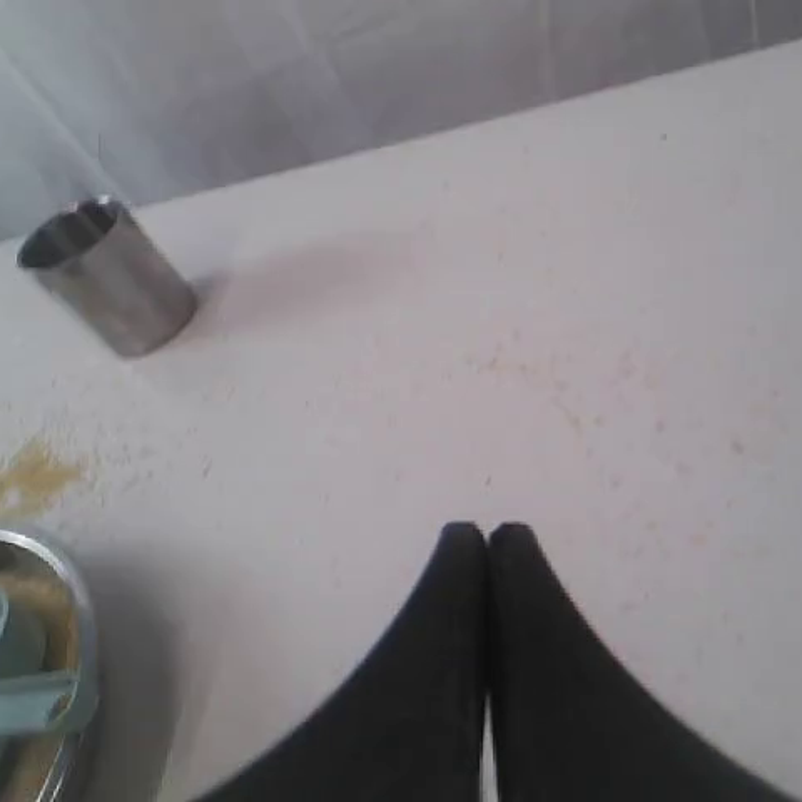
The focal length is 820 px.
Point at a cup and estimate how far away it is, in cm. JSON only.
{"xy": [87, 254], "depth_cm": 48.9}
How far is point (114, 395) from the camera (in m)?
0.526
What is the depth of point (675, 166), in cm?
50.9
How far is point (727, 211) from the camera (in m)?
0.463
